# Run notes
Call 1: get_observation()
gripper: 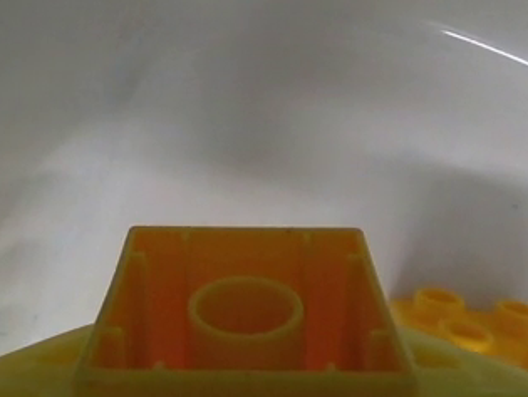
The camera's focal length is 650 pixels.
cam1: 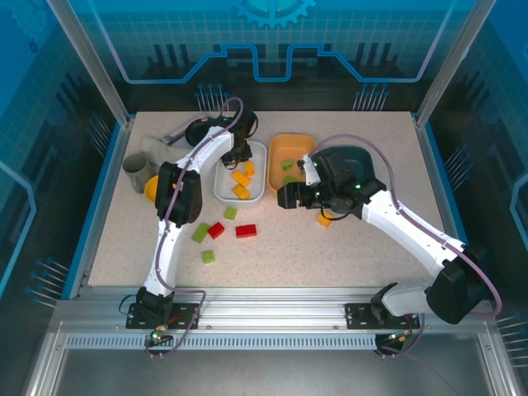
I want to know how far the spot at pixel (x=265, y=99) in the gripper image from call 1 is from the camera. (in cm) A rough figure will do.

13

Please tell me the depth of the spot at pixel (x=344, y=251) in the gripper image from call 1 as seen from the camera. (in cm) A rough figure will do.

9

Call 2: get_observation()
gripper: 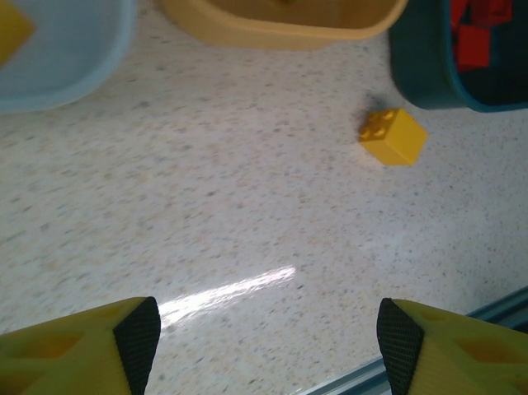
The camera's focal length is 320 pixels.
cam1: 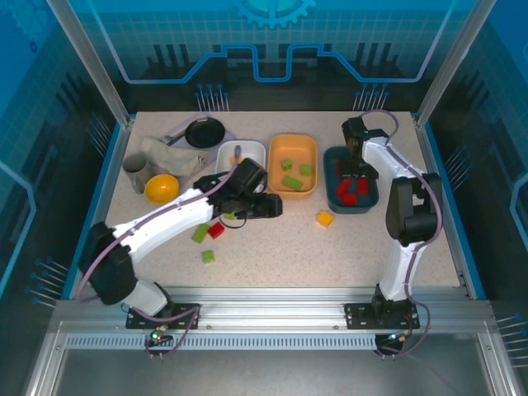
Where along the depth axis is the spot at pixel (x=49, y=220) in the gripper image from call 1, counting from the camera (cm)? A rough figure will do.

14

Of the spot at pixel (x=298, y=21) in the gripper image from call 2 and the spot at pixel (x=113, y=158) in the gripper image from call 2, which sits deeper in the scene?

spot at pixel (x=298, y=21) in the gripper image from call 2

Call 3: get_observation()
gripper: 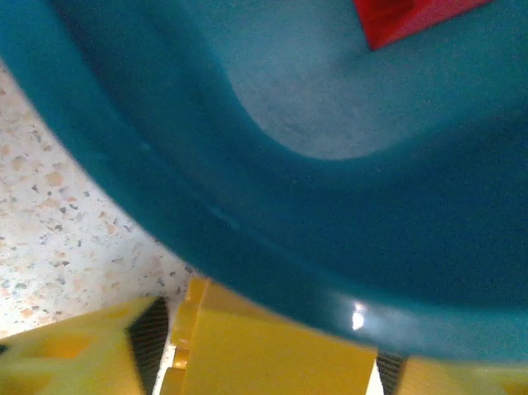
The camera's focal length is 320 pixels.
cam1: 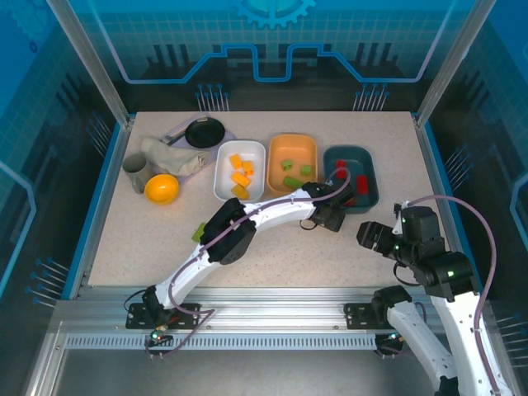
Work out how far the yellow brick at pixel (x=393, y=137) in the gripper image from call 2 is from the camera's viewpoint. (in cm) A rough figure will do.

25

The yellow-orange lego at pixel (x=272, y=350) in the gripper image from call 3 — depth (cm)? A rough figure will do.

6

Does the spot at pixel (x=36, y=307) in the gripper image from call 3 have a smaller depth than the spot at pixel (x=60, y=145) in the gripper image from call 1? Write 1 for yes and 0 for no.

1

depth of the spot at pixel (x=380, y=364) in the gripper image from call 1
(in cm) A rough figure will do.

8

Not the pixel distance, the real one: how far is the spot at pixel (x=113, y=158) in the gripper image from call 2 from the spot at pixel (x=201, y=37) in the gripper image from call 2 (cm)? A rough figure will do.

10

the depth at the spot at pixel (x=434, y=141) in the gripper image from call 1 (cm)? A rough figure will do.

13

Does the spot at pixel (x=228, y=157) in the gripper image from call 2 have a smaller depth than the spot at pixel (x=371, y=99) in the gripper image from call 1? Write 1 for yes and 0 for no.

0

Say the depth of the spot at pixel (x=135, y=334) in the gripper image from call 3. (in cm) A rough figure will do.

7

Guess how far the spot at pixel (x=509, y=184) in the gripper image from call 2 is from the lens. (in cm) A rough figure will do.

37

